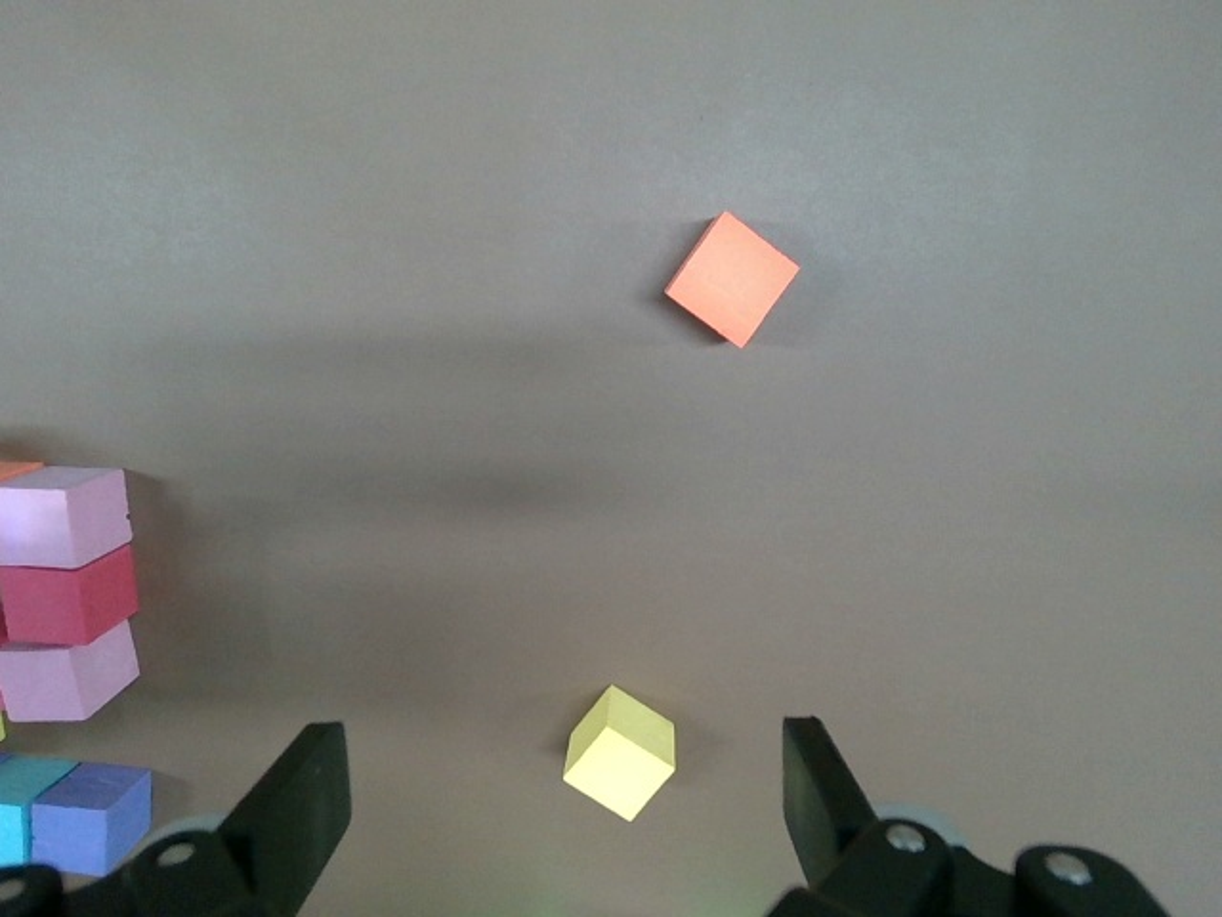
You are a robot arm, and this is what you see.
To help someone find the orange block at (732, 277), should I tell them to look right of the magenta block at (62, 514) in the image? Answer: yes
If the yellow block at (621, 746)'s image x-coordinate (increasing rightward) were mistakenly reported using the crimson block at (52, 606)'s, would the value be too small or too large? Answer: too small
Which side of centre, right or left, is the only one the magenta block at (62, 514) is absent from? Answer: right
